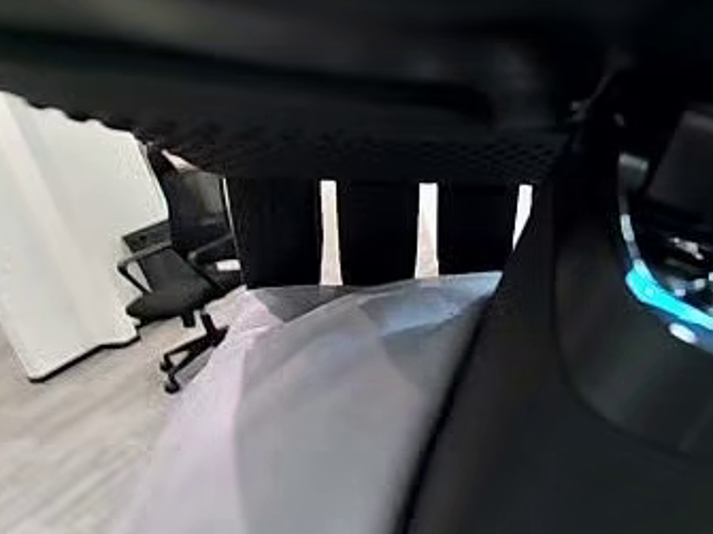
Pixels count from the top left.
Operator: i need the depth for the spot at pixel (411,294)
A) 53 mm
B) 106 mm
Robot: B) 106 mm
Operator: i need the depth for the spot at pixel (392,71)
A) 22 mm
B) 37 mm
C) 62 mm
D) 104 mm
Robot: C) 62 mm
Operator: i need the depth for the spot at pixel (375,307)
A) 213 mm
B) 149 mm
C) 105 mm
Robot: C) 105 mm
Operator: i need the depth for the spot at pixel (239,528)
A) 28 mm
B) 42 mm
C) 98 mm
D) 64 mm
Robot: C) 98 mm
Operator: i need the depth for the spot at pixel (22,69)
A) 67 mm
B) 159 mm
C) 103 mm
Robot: A) 67 mm
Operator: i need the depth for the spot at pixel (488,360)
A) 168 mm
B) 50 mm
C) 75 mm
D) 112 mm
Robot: C) 75 mm
